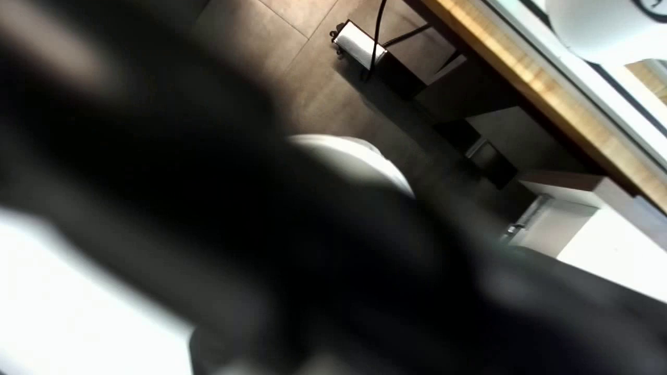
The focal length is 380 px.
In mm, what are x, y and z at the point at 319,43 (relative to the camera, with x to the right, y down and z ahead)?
(-45, -412, 1079)

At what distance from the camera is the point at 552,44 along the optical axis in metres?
0.40

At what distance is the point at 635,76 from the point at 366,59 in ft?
2.23

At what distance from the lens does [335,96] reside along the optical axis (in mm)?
1094

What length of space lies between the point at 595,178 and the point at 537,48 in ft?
0.50

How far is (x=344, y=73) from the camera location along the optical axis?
3.568ft

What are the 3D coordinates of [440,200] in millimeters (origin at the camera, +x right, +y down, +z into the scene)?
(311, 33, 1133)

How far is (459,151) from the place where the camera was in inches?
42.61

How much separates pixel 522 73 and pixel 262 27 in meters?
0.84

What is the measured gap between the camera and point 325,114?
1.10 meters

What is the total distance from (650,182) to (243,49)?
0.98 meters

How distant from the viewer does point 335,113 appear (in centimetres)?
110.0

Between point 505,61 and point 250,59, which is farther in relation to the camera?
point 250,59

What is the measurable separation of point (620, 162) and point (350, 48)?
72.5 cm

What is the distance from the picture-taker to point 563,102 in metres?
0.42

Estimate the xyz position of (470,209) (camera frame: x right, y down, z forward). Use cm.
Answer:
(39.9, 5.9, 113.5)

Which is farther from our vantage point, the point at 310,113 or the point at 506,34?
the point at 310,113

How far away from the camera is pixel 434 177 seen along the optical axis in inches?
44.29

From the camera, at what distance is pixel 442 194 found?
1.13m

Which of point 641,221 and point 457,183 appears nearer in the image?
point 641,221

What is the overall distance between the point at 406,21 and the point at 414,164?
40.3 cm
